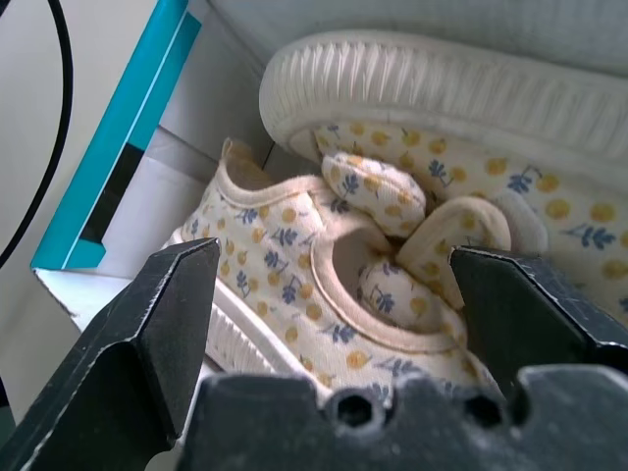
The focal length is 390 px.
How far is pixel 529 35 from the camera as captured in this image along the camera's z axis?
3.49 inches

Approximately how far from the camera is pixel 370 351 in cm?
10.3

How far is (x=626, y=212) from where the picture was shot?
0.265 ft

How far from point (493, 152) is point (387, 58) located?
35 mm

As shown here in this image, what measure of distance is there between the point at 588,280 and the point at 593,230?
0.036 feet

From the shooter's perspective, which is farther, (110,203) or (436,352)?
(110,203)

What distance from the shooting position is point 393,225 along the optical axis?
11.1cm

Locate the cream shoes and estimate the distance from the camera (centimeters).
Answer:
(392, 266), 11.2 centimeters

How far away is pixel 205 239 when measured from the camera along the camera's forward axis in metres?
0.10

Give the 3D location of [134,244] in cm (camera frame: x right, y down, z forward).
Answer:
(-6.9, 0.4, 15.4)

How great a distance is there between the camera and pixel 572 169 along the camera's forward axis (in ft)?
0.28

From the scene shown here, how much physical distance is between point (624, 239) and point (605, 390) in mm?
44

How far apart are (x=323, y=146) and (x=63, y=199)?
9.0 centimetres

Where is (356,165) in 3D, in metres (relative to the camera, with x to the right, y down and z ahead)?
(0.014, -0.020, 0.111)

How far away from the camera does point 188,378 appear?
0.07 meters

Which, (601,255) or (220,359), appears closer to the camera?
(601,255)

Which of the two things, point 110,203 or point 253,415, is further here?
point 110,203

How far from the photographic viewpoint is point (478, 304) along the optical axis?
0.291 feet
